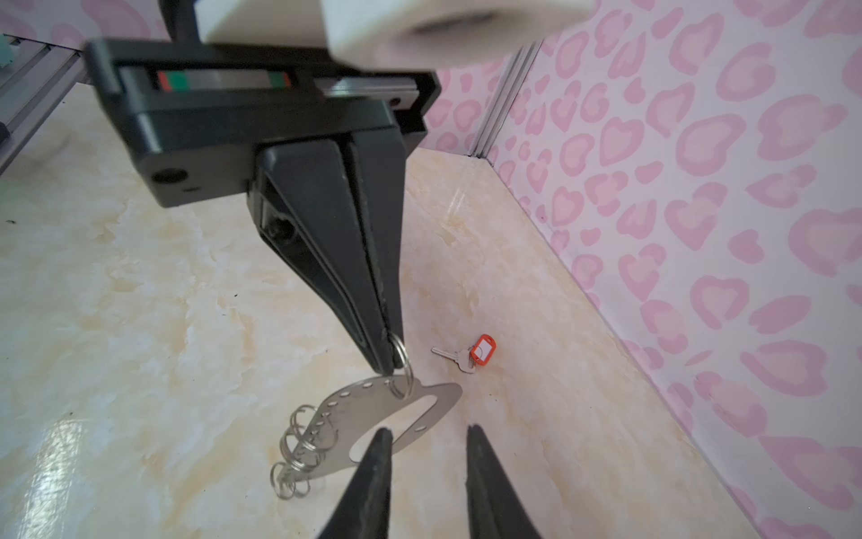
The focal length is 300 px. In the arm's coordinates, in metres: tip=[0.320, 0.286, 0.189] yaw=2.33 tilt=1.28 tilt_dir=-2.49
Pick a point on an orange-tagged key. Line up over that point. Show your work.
Orange-tagged key: pixel (483, 349)
Going straight down, the gripper lands at: (341, 531)
Error right in the picture: about 0.134 m
Error up in the picture: about 0.161 m
Picture right, in the arm's axes = (cos(yaw), sin(yaw)) = (cos(2.33), sin(2.33)) = (-0.688, 0.725)
Picture up, in the arm's axes = (-sin(yaw), cos(yaw)) = (-0.725, -0.688)
Move = error right * picture right + error up * picture up = 0.134 * (-0.688, 0.725) + 0.161 * (-0.725, -0.688) = (-0.209, -0.014) m
Goal = tip + move = (0.320, 0.286) + (-0.209, -0.014) = (0.111, 0.272) m
Distance to move = sqrt((-0.209)^2 + (-0.014)^2) = 0.209 m
Lined up before moving (within 0.02 m)? 0.209 >= 0.02, so no
